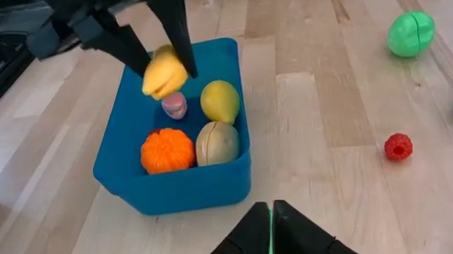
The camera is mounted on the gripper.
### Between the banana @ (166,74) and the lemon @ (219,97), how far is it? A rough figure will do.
Between the lemon @ (219,97) and the banana @ (166,74), the distance is 7 cm.

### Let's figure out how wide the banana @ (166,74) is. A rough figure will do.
The true width of the banana @ (166,74) is 4 cm.

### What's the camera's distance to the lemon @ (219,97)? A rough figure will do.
The lemon @ (219,97) is at a depth of 31 cm.

